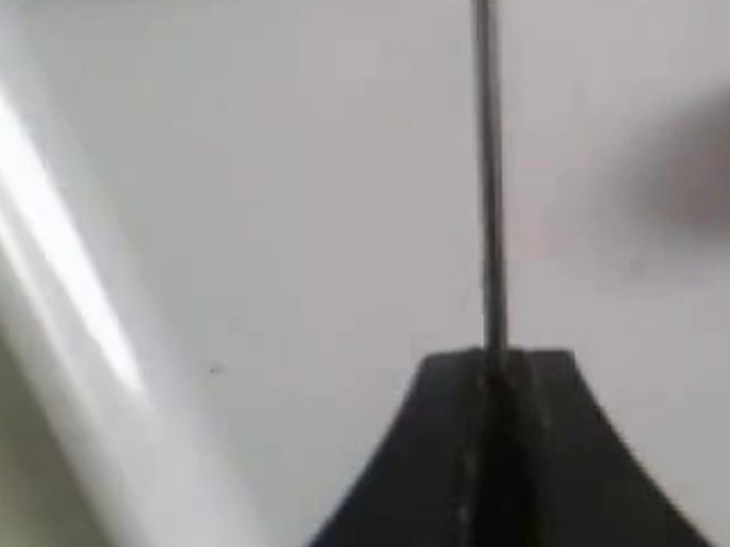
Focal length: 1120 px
If you stretched a string from pixel (x=388, y=320) straight to pixel (x=548, y=281), how long would it be, in centimeters? 2.6 cm
If you stretched a string from pixel (x=690, y=313) straight to pixel (x=220, y=215), how long would it be, in centimeters? 7.7 cm
If you stretched a string from pixel (x=450, y=137) straight to pixel (x=35, y=331), how long would it be, in centimeters? 7.0 cm
